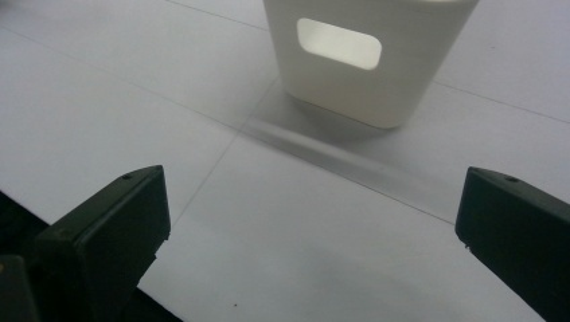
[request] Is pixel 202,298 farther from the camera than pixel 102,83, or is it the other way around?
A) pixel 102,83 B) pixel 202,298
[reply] A) pixel 102,83
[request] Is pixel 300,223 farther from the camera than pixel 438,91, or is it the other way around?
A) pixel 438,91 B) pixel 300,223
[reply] A) pixel 438,91
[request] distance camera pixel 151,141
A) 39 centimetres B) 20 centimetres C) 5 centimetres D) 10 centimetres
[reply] B) 20 centimetres
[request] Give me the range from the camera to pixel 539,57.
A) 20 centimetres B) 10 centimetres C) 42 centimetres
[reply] A) 20 centimetres
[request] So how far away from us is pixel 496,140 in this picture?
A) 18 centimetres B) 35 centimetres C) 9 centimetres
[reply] A) 18 centimetres
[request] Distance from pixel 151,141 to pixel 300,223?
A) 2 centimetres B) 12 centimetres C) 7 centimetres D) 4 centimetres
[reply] B) 12 centimetres
